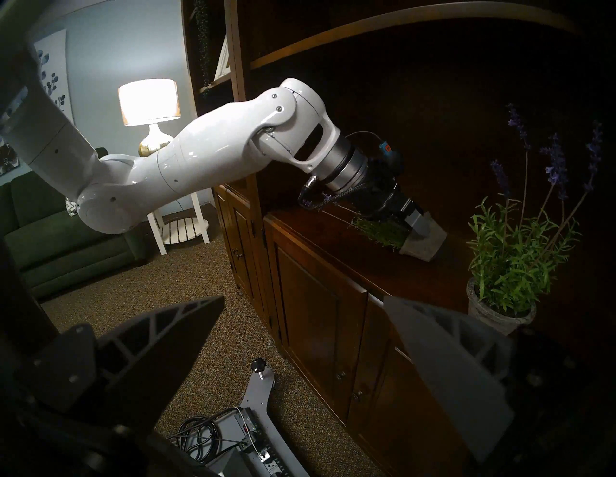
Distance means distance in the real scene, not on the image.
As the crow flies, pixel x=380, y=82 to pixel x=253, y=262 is 0.753 m.
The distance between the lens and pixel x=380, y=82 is 0.555 m.
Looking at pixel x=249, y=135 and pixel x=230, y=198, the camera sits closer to pixel x=249, y=135.
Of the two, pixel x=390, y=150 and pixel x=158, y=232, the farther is pixel x=158, y=232.
